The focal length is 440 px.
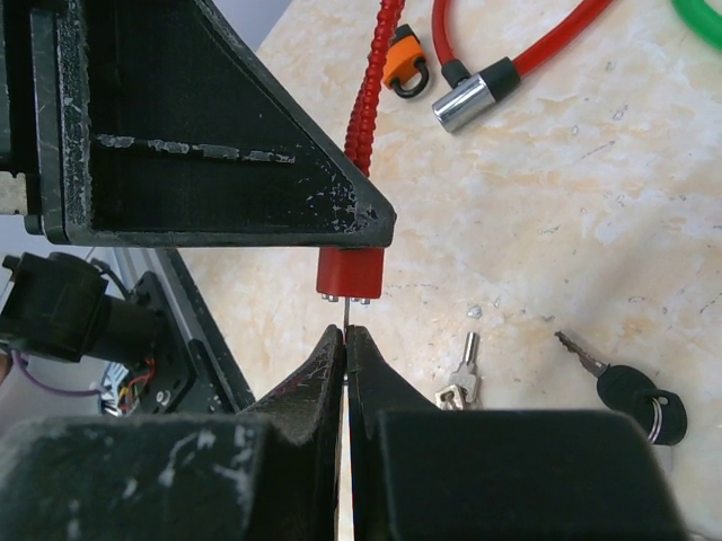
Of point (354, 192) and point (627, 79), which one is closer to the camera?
point (354, 192)

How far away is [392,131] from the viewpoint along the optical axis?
0.376 metres

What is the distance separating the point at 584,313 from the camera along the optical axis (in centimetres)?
23.1

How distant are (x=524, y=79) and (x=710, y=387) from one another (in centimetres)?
22.6

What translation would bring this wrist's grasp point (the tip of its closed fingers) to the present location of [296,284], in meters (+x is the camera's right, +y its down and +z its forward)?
(-0.051, -0.011, 0.228)

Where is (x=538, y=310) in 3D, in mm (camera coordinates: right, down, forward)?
(99, 20, 246)

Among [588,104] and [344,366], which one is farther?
[588,104]

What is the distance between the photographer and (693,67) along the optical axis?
0.244 m

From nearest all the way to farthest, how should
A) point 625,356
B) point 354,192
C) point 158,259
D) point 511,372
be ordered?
1. point 354,192
2. point 625,356
3. point 511,372
4. point 158,259

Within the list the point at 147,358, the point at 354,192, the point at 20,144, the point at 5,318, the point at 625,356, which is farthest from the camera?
the point at 147,358

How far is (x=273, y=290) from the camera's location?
39.2 cm

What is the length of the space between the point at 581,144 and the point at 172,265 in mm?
456

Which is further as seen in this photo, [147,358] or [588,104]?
[147,358]

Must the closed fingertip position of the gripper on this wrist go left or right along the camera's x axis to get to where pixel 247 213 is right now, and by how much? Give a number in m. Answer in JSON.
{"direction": "left", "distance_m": 0.027}

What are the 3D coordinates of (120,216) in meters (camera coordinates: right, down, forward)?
(-0.059, -0.014, 0.108)

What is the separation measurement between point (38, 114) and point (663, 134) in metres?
0.280

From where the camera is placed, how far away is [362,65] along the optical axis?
438 millimetres

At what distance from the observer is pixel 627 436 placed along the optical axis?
34 mm

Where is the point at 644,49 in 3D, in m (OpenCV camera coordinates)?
(0.172, -0.137, 0.265)

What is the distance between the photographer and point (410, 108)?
37.3 centimetres

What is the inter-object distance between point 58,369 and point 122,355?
24.2cm

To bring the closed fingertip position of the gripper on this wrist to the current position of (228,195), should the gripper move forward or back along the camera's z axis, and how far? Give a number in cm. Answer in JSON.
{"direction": "back", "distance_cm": 3.2}

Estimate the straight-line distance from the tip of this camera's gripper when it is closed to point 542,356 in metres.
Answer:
0.135

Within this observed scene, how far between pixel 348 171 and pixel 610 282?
0.173 metres

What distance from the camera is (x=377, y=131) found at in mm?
387

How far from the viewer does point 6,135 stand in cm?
9.4

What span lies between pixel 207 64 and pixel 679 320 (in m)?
0.223
